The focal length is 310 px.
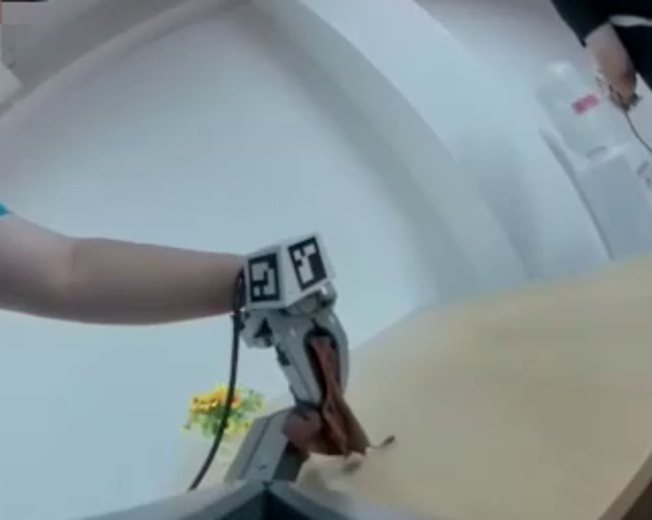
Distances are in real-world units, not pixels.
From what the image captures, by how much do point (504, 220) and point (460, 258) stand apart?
0.833ft

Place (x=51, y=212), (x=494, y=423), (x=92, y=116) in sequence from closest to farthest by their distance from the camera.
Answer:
1. (x=494, y=423)
2. (x=51, y=212)
3. (x=92, y=116)

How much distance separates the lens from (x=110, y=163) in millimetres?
1092

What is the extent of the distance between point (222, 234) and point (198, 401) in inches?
26.47

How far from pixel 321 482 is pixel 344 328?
30.60 inches

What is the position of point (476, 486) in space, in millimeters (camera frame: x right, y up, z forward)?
(126, -165, 191)

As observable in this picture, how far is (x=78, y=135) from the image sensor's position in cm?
110.4

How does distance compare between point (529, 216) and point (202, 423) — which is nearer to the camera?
point (202, 423)

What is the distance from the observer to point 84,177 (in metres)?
1.058

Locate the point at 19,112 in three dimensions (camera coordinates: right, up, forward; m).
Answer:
(-1.404, 0.841, 1.045)

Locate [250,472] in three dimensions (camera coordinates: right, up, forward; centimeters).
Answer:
(-7.9, -23.8, 28.3)

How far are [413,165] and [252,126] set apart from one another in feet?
2.118

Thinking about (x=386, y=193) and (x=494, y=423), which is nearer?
(x=494, y=423)

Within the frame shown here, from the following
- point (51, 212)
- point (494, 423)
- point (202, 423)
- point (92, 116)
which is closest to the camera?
point (494, 423)

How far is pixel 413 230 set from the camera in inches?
48.26

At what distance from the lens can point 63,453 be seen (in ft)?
2.455

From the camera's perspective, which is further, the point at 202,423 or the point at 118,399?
the point at 118,399

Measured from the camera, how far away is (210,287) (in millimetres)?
356

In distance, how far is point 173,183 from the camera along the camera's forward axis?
1110 millimetres

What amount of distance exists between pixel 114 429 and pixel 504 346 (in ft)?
3.957

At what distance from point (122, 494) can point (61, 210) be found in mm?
1191

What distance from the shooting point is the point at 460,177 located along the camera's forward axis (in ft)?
3.532

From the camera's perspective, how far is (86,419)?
0.811m
